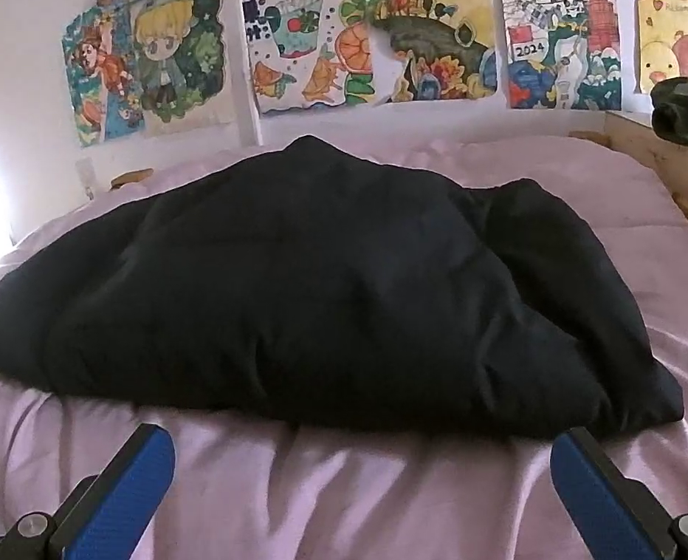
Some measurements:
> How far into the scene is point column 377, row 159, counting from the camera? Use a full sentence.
The image puts point column 377, row 159 at a depth of 821 millimeters.
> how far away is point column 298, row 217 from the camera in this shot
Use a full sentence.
Relative to the camera, point column 298, row 217 sits at a depth of 269 millimeters.
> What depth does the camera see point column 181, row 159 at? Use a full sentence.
Point column 181, row 159 is at a depth of 1036 millimeters.
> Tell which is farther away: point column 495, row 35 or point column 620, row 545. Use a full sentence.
Of point column 495, row 35 and point column 620, row 545, the one with the larger depth is point column 495, row 35.
